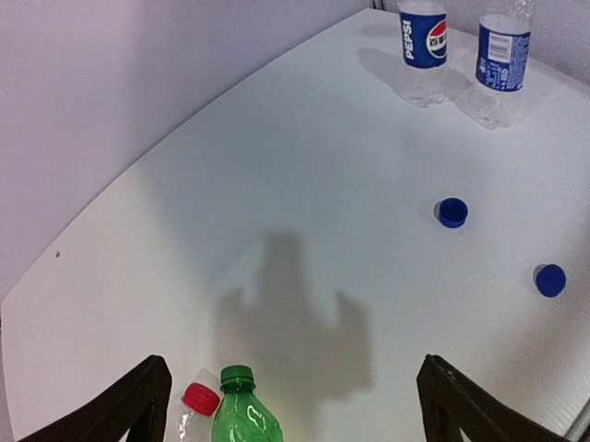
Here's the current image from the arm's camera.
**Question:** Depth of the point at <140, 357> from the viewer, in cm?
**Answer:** about 31 centimetres

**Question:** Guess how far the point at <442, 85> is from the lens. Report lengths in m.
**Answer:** about 0.41 metres

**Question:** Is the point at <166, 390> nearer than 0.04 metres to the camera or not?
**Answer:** no

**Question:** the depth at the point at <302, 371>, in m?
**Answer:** about 0.26 metres

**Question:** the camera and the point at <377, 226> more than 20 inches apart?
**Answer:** no

